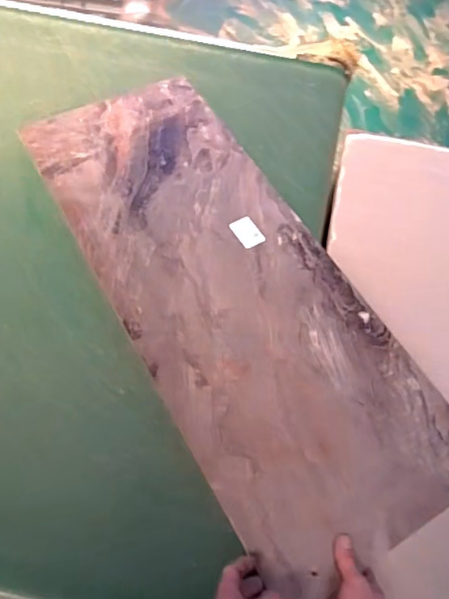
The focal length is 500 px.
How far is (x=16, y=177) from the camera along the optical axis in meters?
0.952

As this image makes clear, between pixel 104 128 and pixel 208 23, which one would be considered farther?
pixel 208 23

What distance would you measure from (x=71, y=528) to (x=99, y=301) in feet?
1.139

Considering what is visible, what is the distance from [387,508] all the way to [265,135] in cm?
74.1

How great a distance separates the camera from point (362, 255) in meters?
0.993

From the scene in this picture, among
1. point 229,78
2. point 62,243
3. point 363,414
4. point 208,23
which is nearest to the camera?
point 363,414

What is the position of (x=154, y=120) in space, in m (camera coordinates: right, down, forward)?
(-0.138, -0.360, 1.018)

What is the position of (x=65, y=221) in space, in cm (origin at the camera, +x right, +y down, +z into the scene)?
(-27.9, -13.6, 89.5)

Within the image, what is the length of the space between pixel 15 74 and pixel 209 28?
5.421 ft

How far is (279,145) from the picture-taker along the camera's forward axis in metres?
1.029

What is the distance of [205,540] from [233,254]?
1.469 feet

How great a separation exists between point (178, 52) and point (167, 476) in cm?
88.6

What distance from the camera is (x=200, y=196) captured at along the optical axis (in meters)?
0.924

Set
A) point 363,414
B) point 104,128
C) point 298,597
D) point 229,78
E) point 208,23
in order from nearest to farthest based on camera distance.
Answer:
1. point 298,597
2. point 363,414
3. point 104,128
4. point 229,78
5. point 208,23

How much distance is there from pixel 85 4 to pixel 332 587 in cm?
245.6

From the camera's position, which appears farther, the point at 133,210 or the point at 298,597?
the point at 133,210

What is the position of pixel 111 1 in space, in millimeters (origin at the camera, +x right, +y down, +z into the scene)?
(-506, -1340, 2295)

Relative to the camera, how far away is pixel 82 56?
1.093 metres

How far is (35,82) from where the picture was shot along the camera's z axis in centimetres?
107.7

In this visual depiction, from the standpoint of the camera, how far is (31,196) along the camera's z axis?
93.0 cm

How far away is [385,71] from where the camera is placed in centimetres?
237.4

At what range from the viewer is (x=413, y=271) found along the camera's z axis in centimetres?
94.2

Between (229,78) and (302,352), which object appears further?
(229,78)
